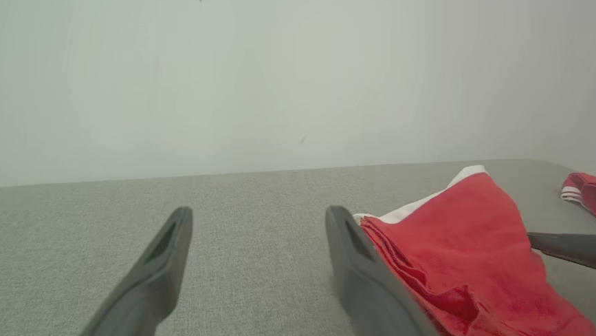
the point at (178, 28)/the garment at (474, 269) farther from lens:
the point at (178, 28)
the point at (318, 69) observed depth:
64.8 centimetres
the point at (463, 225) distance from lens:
28.2 centimetres
